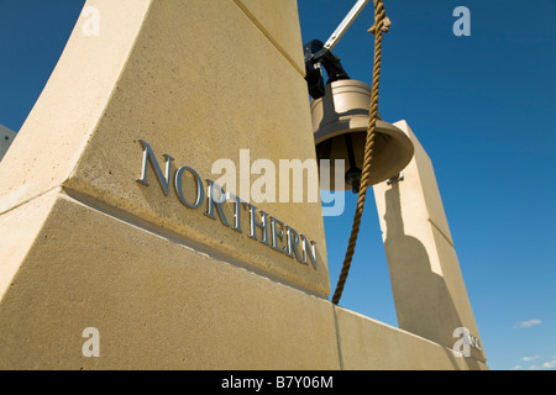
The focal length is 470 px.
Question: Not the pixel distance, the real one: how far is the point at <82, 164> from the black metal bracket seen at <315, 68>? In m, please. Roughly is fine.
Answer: That's roughly 2.0 metres.

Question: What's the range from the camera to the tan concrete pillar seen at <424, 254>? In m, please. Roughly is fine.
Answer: 3.6 metres.

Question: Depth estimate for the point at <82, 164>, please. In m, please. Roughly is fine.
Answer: 1.4 metres or so.

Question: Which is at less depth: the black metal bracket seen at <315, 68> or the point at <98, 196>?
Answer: The point at <98, 196> is closer.

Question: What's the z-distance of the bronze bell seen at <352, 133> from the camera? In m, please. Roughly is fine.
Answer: About 3.1 metres.

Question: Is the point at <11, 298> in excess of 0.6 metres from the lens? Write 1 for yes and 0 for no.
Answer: 1

